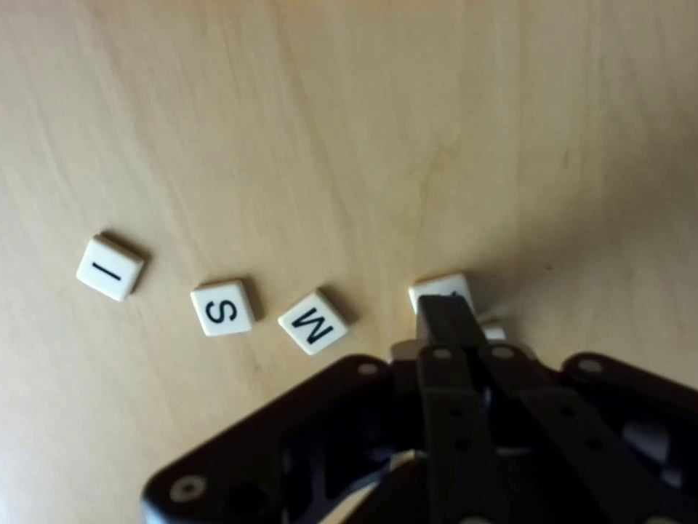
depth of the white letter tile located at <438, 285>
Answer in a sentence.
Answer: The image puts the white letter tile located at <438, 285> at a depth of 175mm.
Is the spot at <210, 122> in front of the spot at <270, 411>, as seen from the camera? (Y/N)
Answer: N.
Tell me the distance from the camera to the spot at <502, 137>. Answer in a sentence.
Answer: The camera sees the spot at <502, 137> at a depth of 156mm.
